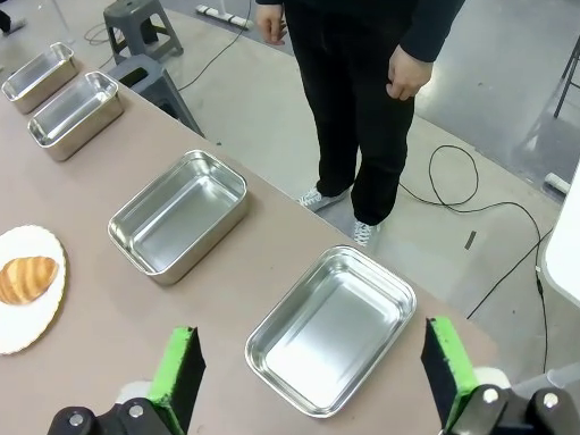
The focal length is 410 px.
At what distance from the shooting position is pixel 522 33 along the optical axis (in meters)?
2.215

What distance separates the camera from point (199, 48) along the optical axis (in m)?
2.337

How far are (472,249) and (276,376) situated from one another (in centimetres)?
126.0

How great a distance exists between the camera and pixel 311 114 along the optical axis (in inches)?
77.03

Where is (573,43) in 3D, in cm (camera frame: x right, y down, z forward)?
(196.5, -120.8, 216.5)

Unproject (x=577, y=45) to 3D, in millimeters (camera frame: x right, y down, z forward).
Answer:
(1473, -883, 1598)

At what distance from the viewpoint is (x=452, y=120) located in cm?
183.9

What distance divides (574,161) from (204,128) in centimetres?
186.0

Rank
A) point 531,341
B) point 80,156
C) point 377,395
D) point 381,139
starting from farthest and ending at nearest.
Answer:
point 531,341
point 381,139
point 80,156
point 377,395

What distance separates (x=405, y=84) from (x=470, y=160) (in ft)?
3.548

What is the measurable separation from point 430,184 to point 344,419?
1385 mm

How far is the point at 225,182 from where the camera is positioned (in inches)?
23.52

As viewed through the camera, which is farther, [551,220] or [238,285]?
[551,220]

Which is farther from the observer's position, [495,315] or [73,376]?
[495,315]

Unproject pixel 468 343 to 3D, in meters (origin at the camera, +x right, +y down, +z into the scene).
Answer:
(0.222, 0.157, 0.461)

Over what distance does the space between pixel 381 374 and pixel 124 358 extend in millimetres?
330

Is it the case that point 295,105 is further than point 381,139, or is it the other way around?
point 295,105

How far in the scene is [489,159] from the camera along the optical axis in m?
1.699

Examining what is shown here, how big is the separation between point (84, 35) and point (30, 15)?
4.129 feet

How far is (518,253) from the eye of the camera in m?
1.453

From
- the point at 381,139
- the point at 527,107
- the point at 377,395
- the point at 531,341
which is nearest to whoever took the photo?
the point at 377,395

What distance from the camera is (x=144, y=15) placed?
198.8 centimetres

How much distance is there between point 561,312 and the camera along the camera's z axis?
129.9cm
